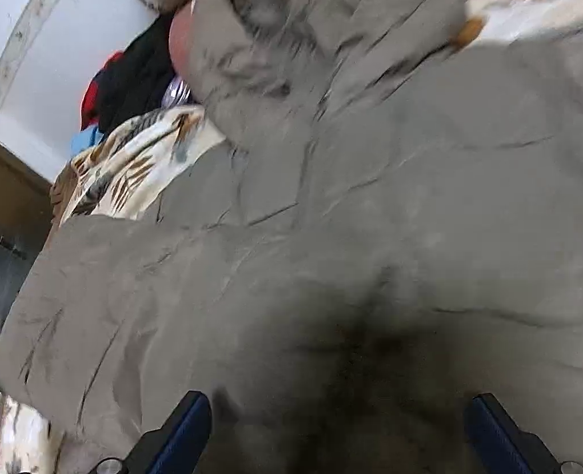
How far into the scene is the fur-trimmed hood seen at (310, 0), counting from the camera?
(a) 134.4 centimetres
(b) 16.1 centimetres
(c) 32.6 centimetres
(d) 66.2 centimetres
c
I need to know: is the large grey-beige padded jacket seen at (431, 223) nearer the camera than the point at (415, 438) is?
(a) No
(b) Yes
a
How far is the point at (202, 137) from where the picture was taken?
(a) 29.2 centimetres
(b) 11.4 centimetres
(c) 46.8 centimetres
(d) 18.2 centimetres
c
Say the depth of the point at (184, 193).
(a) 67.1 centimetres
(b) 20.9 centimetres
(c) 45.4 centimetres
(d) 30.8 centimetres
d
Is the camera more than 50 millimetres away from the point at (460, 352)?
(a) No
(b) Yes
b
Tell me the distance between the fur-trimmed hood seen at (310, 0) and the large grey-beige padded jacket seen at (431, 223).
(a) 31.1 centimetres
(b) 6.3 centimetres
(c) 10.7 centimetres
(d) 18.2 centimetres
a
